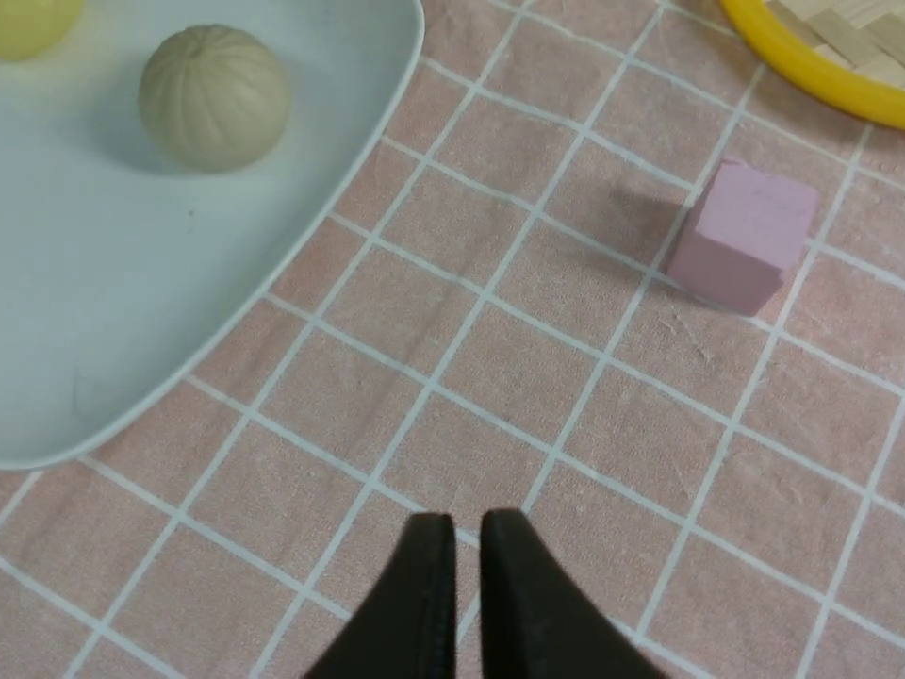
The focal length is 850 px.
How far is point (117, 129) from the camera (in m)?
0.33
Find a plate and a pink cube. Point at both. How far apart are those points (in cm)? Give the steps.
Plate: at (40, 267), depth: about 30.9 cm
Pink cube: at (748, 223), depth: about 28.4 cm
Gap across the image: about 24.6 cm
Depth gap = 30.9 - 28.4 = 2.5 cm
Total distance = sqrt(gap across the image^2 + depth gap^2) = sqrt(24.6^2 + 2.5^2) = 24.7 cm
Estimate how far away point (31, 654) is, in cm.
26.5
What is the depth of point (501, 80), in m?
0.35
